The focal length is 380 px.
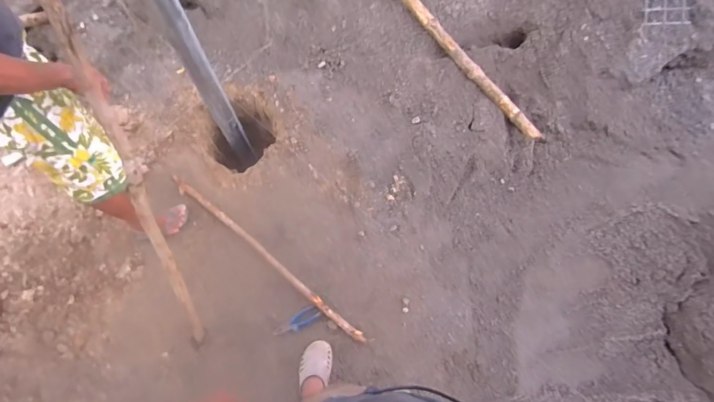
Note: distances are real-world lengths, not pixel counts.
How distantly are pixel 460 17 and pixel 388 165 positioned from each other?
66.6 cm

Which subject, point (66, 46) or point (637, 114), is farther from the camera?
point (637, 114)

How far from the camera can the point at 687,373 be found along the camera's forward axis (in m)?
1.199

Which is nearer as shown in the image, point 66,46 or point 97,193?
point 66,46

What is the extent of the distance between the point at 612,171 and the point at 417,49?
3.001 feet

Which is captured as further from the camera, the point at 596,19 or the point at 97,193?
the point at 596,19

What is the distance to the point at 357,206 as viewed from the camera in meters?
1.580

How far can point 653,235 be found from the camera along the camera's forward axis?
131.0cm

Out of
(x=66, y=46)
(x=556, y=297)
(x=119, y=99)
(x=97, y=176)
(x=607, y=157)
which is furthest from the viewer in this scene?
(x=119, y=99)

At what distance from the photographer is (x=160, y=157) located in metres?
1.720

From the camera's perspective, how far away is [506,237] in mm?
1463

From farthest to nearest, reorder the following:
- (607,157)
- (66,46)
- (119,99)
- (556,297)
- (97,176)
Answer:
(119,99) → (607,157) → (556,297) → (97,176) → (66,46)

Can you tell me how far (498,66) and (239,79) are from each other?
44.65 inches

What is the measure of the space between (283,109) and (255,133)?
42.5 cm

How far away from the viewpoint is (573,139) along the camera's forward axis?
1498mm

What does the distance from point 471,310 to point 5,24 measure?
5.129 ft

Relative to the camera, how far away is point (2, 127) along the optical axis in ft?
3.126

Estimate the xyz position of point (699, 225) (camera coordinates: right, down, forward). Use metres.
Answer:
(1.124, 0.082, 1.253)

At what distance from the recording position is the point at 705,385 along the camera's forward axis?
1157 millimetres

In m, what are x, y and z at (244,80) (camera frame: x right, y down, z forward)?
(-0.516, -0.553, 1.756)

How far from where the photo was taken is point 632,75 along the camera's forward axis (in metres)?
1.422

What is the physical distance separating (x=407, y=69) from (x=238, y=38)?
2.571 feet

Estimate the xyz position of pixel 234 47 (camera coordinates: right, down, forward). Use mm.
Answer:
(-565, -706, 1761)
